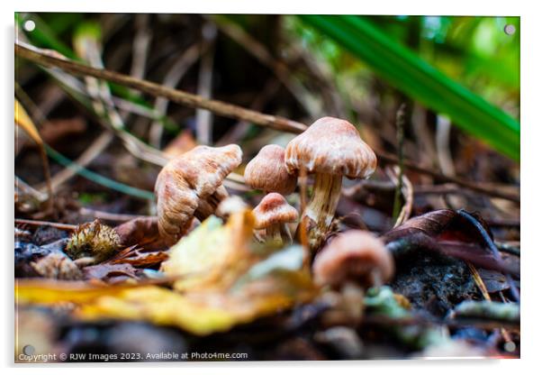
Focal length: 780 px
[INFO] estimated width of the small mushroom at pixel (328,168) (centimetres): 2
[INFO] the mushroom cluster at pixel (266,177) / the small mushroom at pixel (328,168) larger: mushroom cluster
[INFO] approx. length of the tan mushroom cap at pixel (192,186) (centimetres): 3
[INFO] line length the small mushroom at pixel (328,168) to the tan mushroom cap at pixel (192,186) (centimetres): 4
